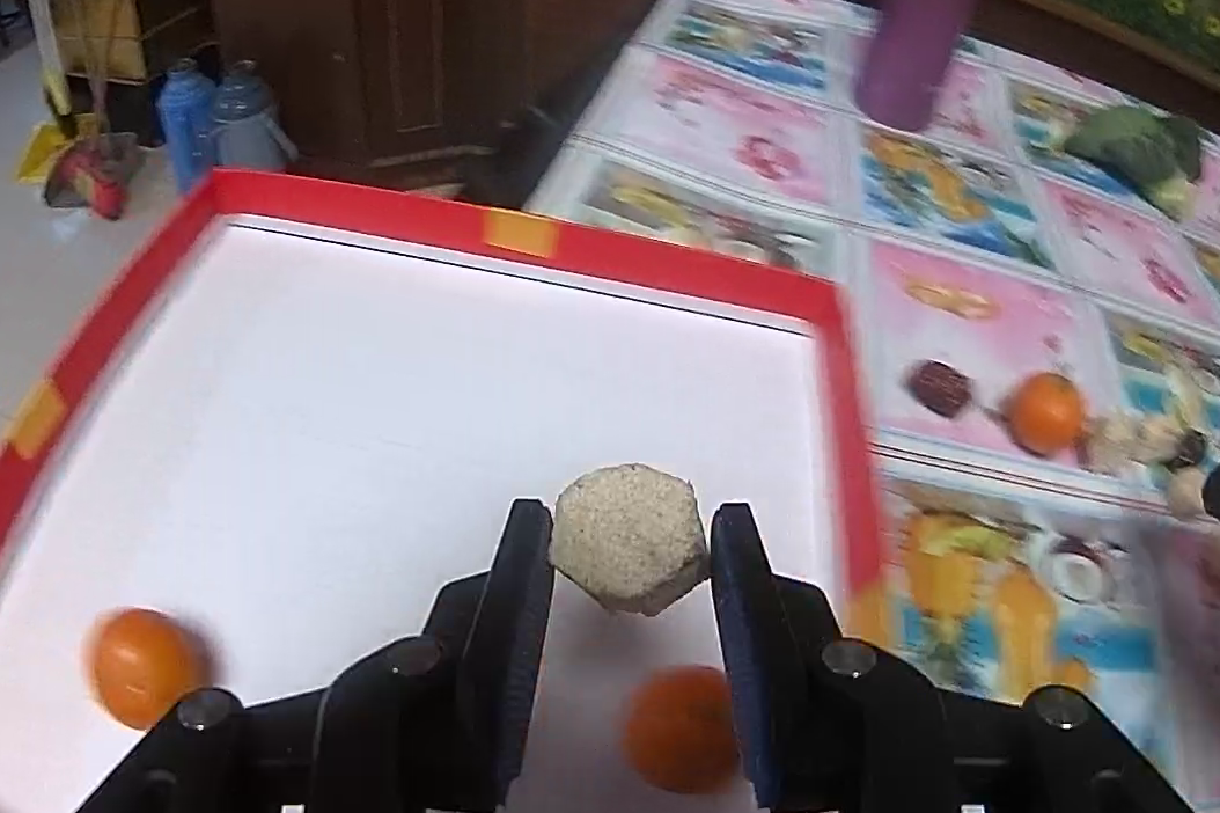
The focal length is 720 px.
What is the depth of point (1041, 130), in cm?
51.8
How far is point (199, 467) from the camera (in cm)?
19.2
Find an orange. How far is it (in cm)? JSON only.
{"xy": [1046, 412], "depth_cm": 25.3}
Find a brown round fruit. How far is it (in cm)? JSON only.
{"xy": [681, 731], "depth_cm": 14.4}
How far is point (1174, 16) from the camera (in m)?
1.059
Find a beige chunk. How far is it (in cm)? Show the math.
Location: (629, 527)
Endpoints: (622, 611), (641, 465)
Apparent size = sqrt((641 - 622)**2 + (611 - 465)**2) = 147 px
Real size ~ 2.7 cm
Depth = focal length * real size / apparent size = 720 * 2.7 / 147 = 13.2 cm
